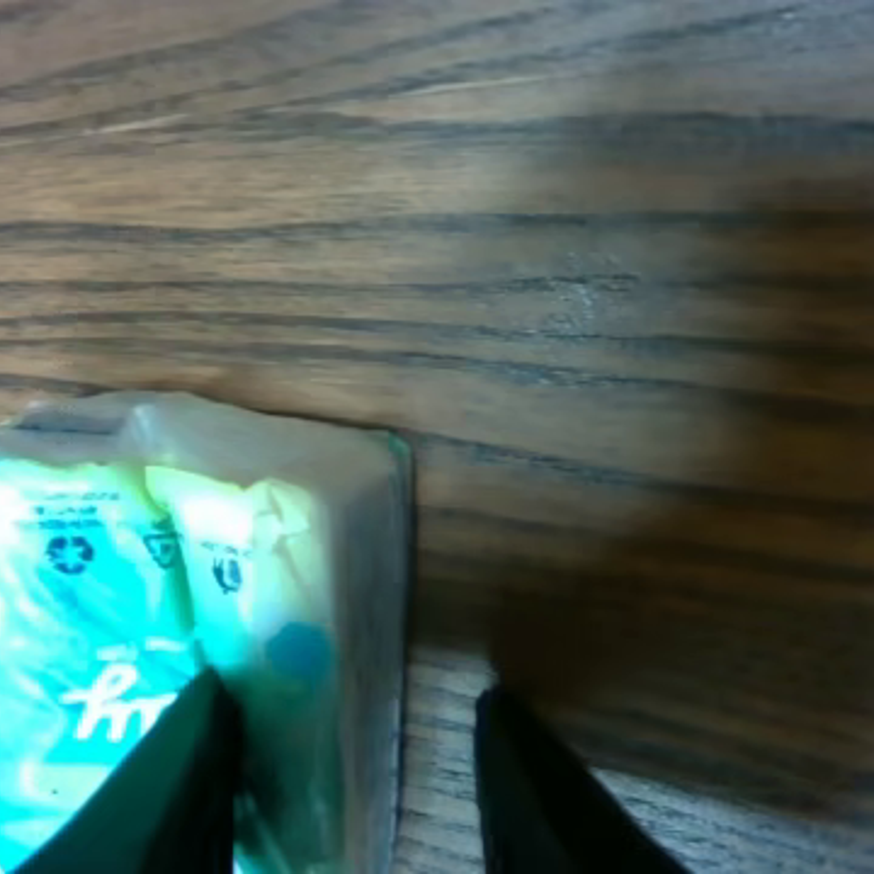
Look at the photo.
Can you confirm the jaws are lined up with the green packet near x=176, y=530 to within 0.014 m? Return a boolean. false
